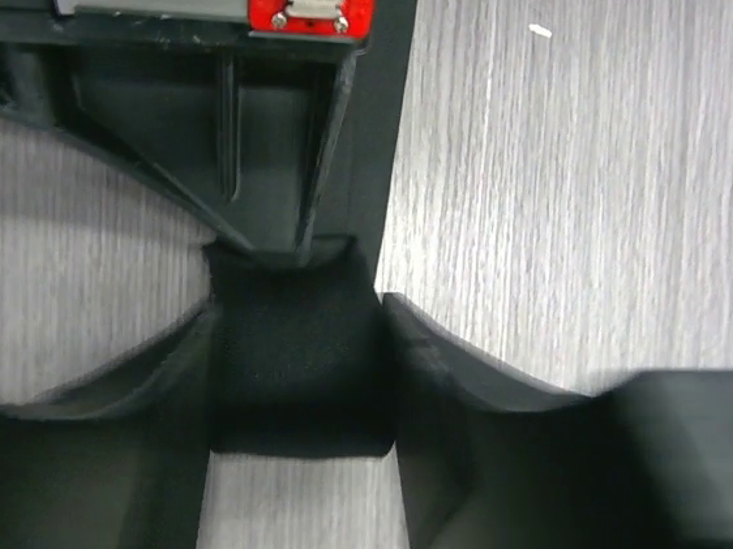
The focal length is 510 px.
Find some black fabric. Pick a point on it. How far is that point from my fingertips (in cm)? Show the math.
Where the fingertips would meet: pixel (309, 301), depth: about 14.9 cm
Black fabric: pixel (303, 365), depth: about 14.5 cm
Ahead = object depth - fingertip depth = 14.5 - 14.9 = -0.4 cm
Right of the fingertips: about -0.2 cm
Down from the fingertips: about 1.8 cm
Total distance = sqrt(ahead^2 + right^2 + down^2) = sqrt((-0.4)^2 + (-0.2)^2 + 1.8^2) = 1.9 cm
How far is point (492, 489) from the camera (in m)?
0.063
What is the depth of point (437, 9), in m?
0.178
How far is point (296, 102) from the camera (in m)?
0.119
